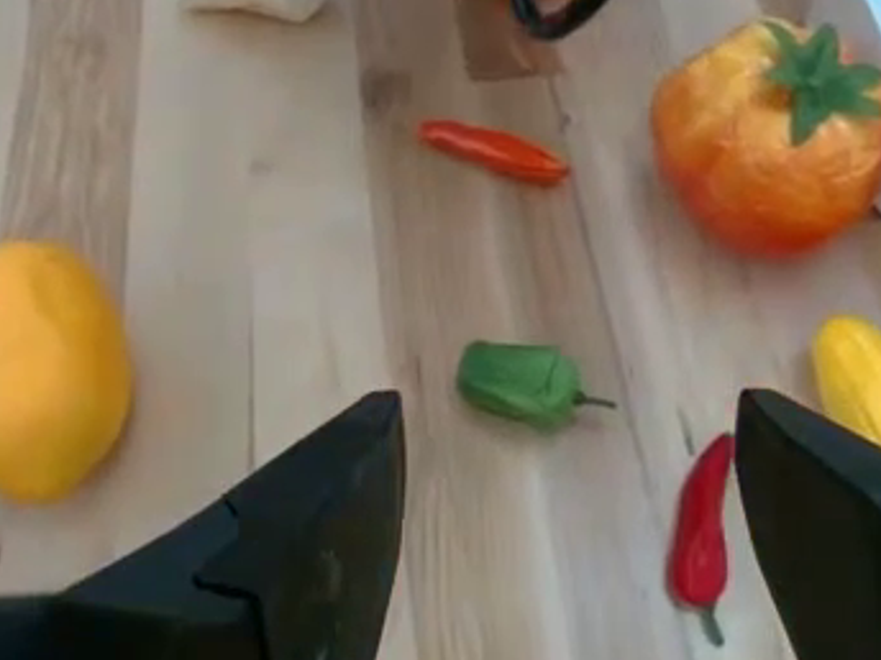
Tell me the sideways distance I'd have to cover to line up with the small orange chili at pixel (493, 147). Left 1.2 centimeters
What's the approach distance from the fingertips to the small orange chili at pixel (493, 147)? About 21.2 centimeters
